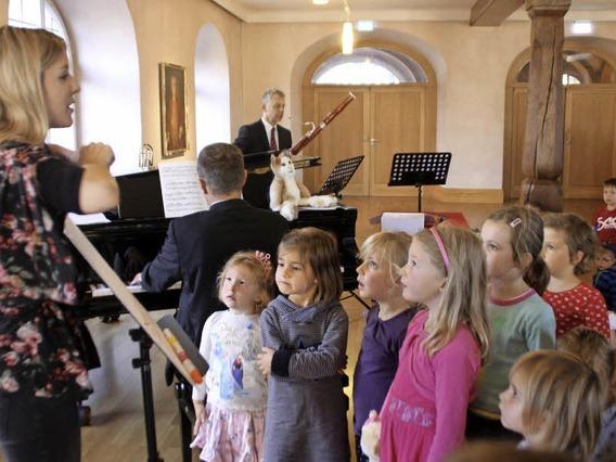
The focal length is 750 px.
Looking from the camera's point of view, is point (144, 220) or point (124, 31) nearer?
point (144, 220)

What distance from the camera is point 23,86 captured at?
1676 mm

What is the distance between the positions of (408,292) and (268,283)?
0.94 meters

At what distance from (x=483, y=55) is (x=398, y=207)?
325 centimetres

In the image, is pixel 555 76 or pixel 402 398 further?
pixel 555 76

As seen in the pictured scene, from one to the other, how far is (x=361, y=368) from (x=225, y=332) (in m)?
0.59

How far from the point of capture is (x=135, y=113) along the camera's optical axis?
8.04 metres

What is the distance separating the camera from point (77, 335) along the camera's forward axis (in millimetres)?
1783

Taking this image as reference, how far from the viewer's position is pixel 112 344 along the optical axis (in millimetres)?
5436

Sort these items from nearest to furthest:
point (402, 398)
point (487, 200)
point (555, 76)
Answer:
point (402, 398)
point (555, 76)
point (487, 200)

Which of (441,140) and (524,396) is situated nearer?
(524,396)

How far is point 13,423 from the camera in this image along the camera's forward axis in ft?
5.55

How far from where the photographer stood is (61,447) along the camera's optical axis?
174 centimetres

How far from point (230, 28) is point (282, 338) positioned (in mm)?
10600

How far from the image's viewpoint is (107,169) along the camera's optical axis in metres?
1.67

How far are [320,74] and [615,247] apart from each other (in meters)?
10.6

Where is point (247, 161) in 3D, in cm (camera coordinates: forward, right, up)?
(455, -37, 42)

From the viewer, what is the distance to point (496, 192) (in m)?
13.9

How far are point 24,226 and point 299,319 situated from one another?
1.13 meters

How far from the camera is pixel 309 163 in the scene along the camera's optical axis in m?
4.91

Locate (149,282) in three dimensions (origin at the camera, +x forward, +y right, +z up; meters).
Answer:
(3.10, -0.66, -0.21)

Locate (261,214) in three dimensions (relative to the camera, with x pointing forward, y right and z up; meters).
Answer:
(3.08, -0.19, 0.07)

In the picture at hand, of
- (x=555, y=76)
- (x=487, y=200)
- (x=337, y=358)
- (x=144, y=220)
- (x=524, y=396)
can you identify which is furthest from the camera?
(x=487, y=200)
